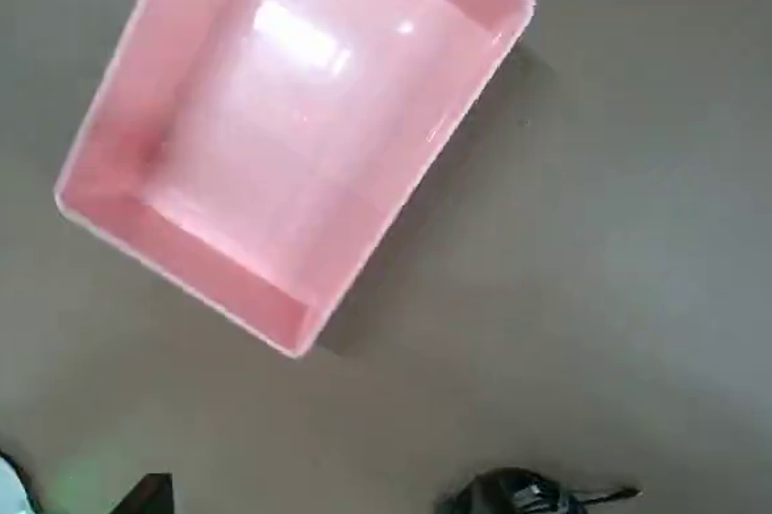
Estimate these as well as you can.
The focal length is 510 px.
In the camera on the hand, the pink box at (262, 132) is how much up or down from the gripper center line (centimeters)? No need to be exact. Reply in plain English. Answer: Looks like 18 cm up.
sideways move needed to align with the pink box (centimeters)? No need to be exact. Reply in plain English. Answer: Best guess: 8 cm to the left.
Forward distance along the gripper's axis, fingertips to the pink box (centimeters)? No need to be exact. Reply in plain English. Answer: About 34 cm along the axis.
